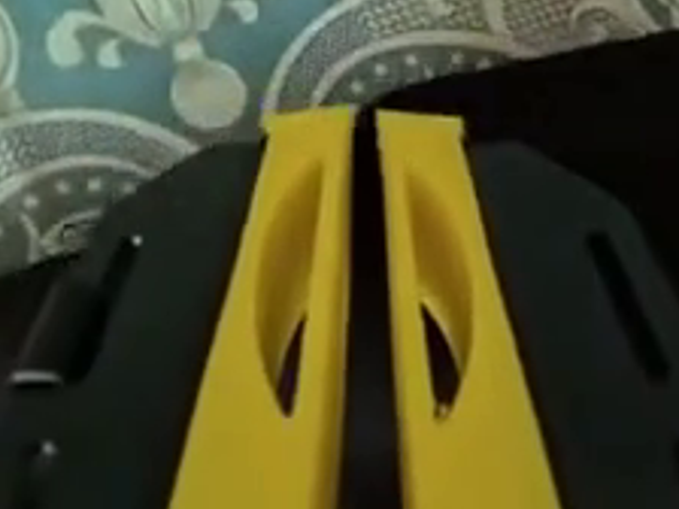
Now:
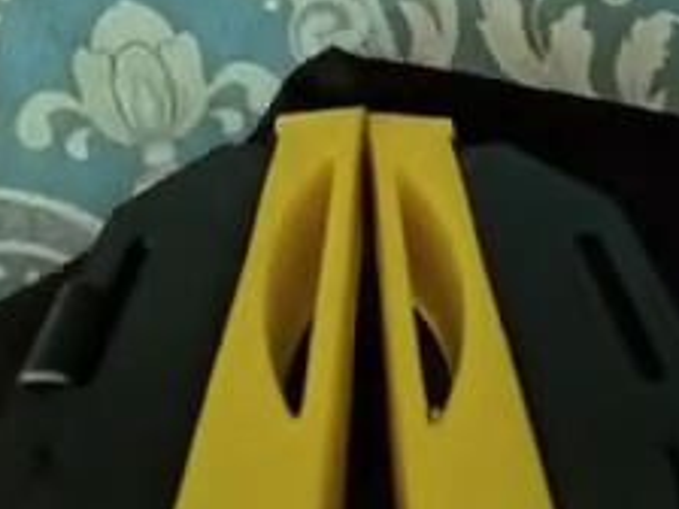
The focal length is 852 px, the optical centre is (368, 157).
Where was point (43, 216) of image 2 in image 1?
[94, 128]
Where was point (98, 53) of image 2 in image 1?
out of view
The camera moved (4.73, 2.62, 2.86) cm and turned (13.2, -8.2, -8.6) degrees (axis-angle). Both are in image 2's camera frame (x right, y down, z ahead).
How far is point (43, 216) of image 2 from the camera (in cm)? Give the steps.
Same point in image 1: (94, 128)
Lens distortion: too large to triangulate
Depth ≈ 25.7 cm
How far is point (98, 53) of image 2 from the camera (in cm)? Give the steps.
Same point in image 1: out of view, so can't triangulate
Depth ≈ 27.1 cm
